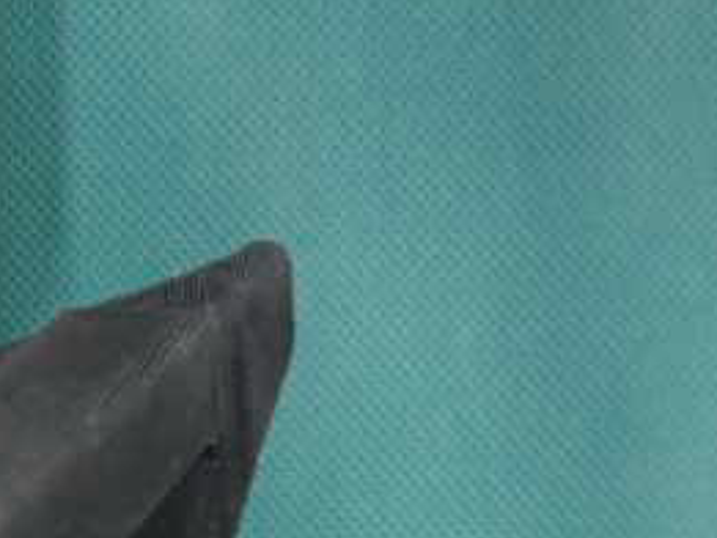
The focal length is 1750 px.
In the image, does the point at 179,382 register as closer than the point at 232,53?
Yes

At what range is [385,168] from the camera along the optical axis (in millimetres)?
231

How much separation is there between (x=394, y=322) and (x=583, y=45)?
45 millimetres

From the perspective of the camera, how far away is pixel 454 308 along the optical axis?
0.232 m

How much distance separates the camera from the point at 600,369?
0.760ft

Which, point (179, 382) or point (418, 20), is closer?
point (179, 382)

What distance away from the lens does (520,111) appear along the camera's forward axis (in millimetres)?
230

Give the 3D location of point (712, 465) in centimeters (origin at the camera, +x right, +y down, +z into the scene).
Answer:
(4.7, 2.6, 23.2)

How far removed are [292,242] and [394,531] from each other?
0.041 meters

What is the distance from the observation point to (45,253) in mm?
233

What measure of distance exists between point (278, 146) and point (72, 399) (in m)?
0.110

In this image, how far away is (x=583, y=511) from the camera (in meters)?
0.233

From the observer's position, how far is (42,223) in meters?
0.233

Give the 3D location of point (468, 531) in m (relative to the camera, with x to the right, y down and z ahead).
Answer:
(0.015, 0.035, 0.234)

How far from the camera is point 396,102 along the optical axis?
0.757 ft

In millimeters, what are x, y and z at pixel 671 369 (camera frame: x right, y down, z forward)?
(42, 13, 231)

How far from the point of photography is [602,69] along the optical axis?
0.229 meters

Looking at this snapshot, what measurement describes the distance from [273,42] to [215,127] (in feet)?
0.044

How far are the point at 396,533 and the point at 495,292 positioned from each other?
0.114ft

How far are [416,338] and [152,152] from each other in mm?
42
